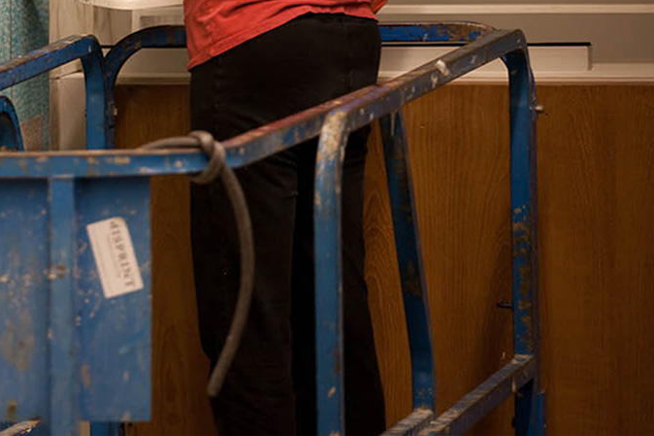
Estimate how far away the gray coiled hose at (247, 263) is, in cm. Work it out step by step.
Endpoints: (153, 140), (220, 391)
Physical span ≈ 34.6 cm
Span in pixels = sqrt((220 - 153)^2 + (391 - 140)^2) = 260 px
Focal length ≈ 3230 px
Distance from the camera = focal length * physical span / span in pixels = 3230 * 34.6 / 260 = 429.8 cm
